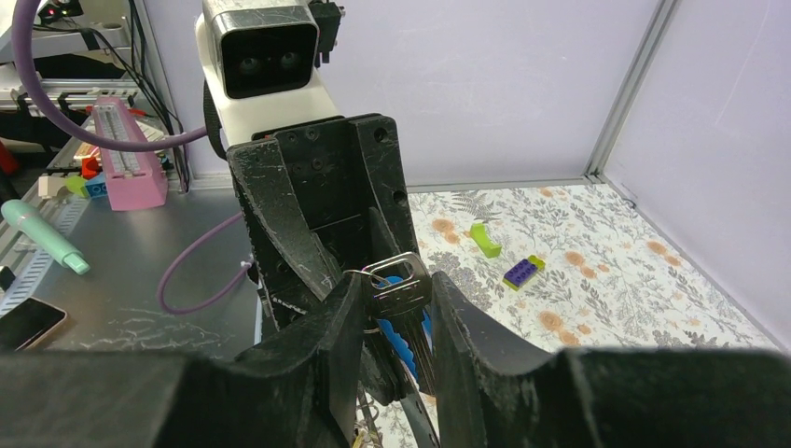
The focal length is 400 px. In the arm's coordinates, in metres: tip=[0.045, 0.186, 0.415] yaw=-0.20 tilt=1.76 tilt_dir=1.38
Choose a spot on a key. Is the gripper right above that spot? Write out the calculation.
Key: pixel (399, 302)
Going straight down, the gripper lands at: (396, 291)
Offset right in the picture ~ 0.001 m
Offset up in the picture ~ -0.002 m
Picture right, in the arm's axes = (cos(yaw), sin(yaw)) = (cos(-0.20), sin(-0.20)) = (0.980, -0.199)
Picture up, in the arm's axes = (-sin(yaw), cos(yaw)) = (0.199, 0.980)
Move = offset right * picture right + offset up * picture up = 0.001 * (0.980, -0.199) + (-0.002) * (0.199, 0.980) = (0.001, -0.002) m
Target = tip + move = (0.045, 0.186) + (0.001, -0.002) = (0.046, 0.184) m
Length of the move = sqrt(0.001**2 + (-0.002)**2) = 0.002 m
Lined up (within 0.02 m)? 0.002 < 0.02, so yes
